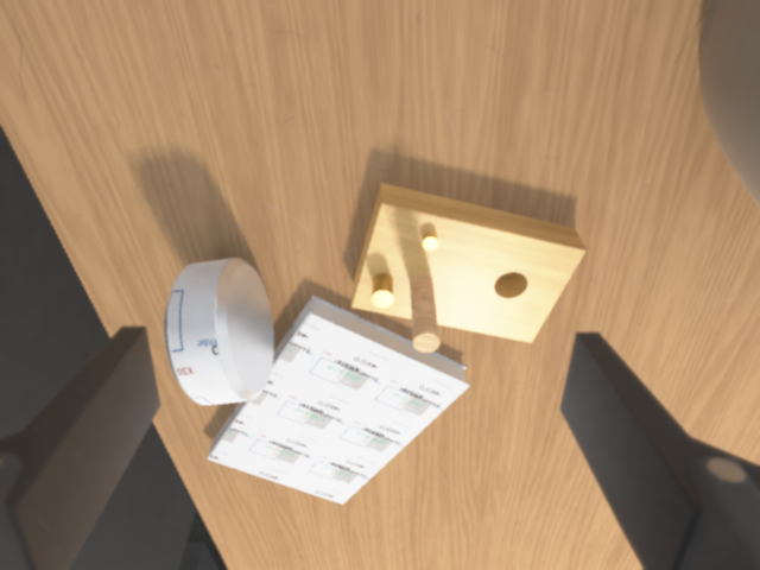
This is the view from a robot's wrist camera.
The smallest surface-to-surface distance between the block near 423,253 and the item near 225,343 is 5.7cm.
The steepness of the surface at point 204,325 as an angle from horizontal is 46°.
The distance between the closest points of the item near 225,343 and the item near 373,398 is 1.1cm.
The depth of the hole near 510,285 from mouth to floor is 2.2cm.
